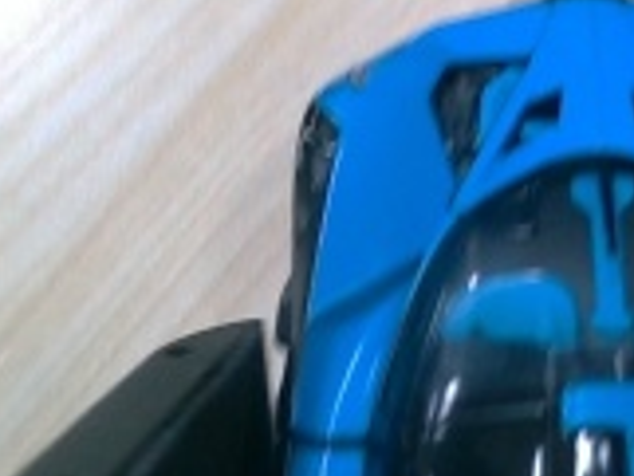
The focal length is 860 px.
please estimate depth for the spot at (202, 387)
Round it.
About 8cm.
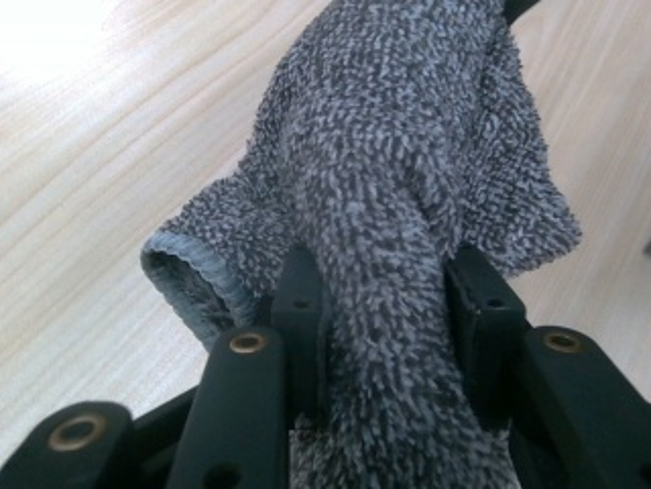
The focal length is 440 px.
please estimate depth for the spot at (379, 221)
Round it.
About 7cm.
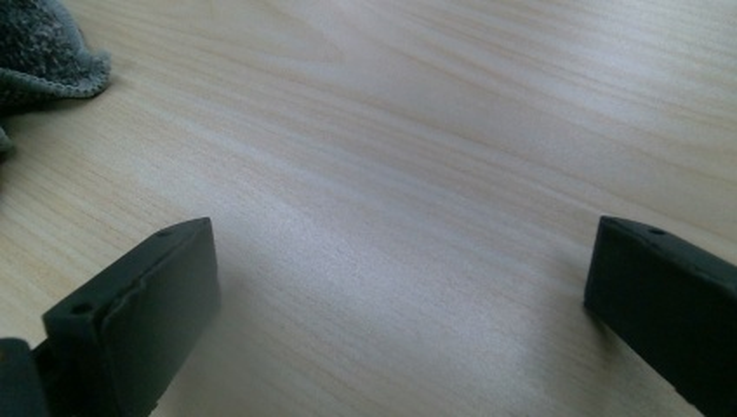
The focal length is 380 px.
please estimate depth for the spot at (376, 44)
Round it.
About 14cm.
